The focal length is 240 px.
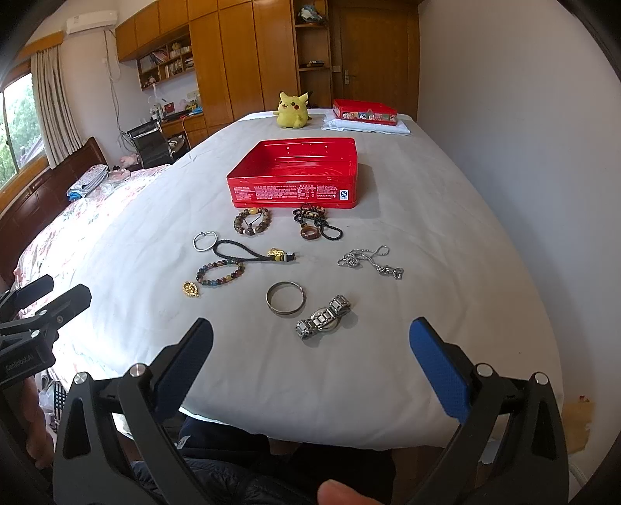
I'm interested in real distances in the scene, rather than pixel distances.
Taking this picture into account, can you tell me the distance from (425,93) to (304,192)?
8.275 ft

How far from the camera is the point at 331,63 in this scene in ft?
6.662

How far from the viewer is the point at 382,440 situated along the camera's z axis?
0.177m

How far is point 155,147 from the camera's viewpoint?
6.575 feet

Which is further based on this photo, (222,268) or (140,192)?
(140,192)

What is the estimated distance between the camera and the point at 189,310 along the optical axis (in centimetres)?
28.5

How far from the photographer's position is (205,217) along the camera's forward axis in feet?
1.457

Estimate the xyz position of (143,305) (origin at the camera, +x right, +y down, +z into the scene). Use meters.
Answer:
(-0.258, 0.077, 0.292)

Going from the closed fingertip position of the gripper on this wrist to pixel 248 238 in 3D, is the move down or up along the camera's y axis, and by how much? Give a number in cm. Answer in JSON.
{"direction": "up", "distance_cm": 6.4}

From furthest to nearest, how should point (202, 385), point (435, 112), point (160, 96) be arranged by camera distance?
1. point (160, 96)
2. point (435, 112)
3. point (202, 385)

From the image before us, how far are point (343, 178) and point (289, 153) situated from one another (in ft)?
0.875

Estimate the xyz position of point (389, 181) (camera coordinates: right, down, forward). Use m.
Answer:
(0.176, -0.165, 0.502)

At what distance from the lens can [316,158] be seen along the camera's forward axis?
1.930 ft

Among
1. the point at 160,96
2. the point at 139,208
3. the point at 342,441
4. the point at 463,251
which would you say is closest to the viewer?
the point at 342,441

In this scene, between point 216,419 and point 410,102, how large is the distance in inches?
124.94

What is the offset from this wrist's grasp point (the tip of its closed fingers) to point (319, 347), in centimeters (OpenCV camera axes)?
(0.7, 6.4, 11.8)

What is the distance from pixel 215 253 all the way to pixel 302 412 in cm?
27.1

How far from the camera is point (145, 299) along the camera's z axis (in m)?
0.300

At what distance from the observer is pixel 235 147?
753 mm

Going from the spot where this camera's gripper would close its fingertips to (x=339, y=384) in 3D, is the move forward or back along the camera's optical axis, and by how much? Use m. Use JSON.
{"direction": "forward", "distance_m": 0.086}

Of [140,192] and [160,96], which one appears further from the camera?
[160,96]

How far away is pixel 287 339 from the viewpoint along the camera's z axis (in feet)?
0.838

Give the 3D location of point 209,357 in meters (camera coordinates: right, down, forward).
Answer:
(-0.118, 0.119, 0.239)

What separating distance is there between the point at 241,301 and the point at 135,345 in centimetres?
17.4

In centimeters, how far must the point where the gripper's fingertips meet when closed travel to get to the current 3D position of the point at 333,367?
13.1

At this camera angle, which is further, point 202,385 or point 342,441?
point 202,385

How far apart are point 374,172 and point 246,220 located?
323 mm
